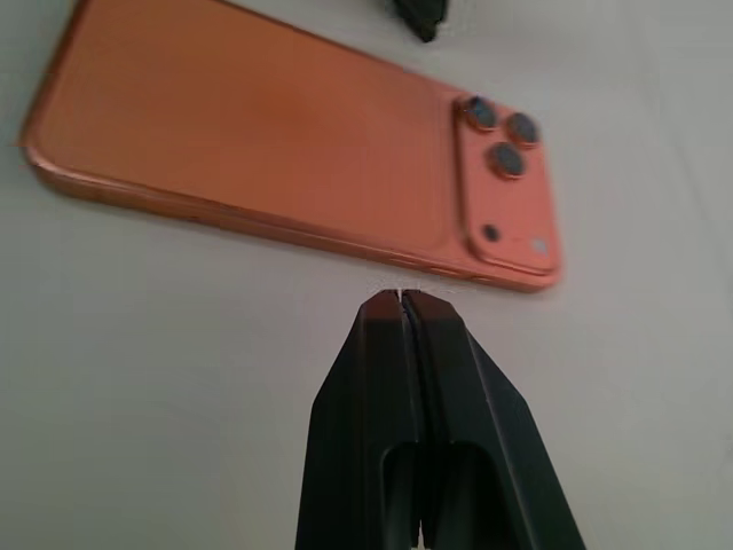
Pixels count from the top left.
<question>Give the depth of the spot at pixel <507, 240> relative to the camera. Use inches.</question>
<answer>The spot at pixel <507, 240> sits 6.4 inches from the camera.</answer>
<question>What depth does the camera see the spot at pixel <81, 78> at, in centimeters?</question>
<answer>From the lens, the spot at pixel <81, 78> is about 12.2 centimeters away.</answer>
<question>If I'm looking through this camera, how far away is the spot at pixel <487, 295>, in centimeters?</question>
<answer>In this image, the depth of the spot at pixel <487, 295> is roughly 17.1 centimeters.</answer>
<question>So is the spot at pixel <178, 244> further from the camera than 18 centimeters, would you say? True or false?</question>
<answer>False.</answer>
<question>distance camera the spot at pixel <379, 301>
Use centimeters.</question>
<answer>The distance between the lens and the spot at pixel <379, 301> is 8.5 centimeters.</answer>
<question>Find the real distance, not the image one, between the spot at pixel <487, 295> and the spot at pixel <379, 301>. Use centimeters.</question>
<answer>Measured point to point, the spot at pixel <487, 295> and the spot at pixel <379, 301> are 9.7 centimeters apart.</answer>
